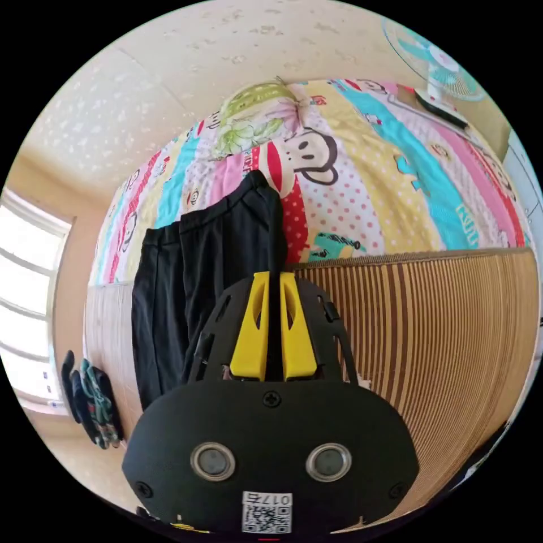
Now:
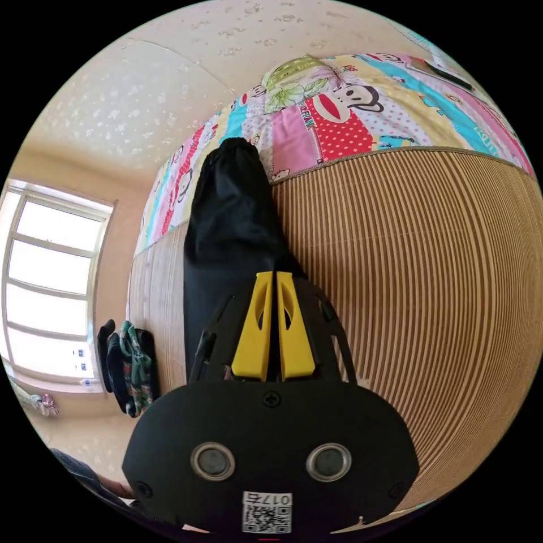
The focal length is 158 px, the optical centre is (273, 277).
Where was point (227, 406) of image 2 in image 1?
on the gripper
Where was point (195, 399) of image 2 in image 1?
on the gripper
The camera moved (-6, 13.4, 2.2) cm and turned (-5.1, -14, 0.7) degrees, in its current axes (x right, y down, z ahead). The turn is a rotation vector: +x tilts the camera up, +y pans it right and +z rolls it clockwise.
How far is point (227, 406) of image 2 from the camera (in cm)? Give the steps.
Match in image 1: it moves with the camera, so can't triangulate
Estimated depth ≈ 4.1 cm
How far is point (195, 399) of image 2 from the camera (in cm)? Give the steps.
Match in image 1: it moves with the camera, so can't triangulate
Estimated depth ≈ 4.2 cm
